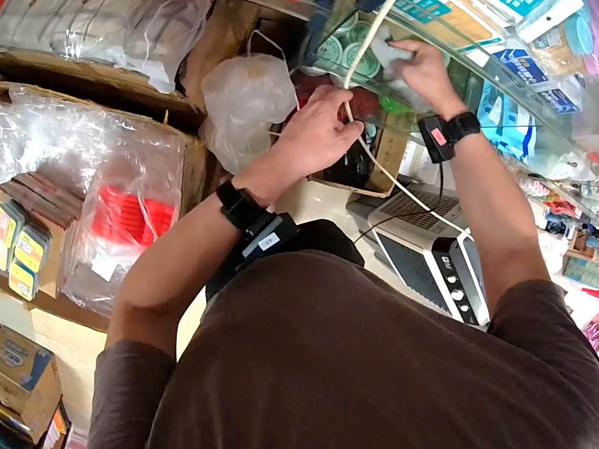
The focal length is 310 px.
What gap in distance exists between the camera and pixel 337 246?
0.851m

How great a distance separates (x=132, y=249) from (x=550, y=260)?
178.0 cm

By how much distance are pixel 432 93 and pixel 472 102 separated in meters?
0.230

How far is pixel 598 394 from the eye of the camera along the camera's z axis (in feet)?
0.431

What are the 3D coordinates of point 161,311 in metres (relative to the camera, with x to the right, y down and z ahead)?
(-0.149, 0.093, 0.295)

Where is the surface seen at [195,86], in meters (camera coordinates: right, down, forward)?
(-0.187, -0.229, 0.470)

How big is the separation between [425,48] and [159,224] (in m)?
0.536

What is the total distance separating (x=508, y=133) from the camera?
510mm

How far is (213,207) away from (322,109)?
172 millimetres

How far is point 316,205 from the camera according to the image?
1578 mm

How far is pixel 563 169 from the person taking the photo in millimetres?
494

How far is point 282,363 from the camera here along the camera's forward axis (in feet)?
0.939

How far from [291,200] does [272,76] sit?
1080mm

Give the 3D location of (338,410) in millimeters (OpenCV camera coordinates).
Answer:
(27, 163, 232)

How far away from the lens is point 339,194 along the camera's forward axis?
1.570 metres

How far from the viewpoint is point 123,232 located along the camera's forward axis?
478 mm

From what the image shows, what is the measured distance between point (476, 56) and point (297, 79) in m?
0.649

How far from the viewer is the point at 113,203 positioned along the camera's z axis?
19.00 inches
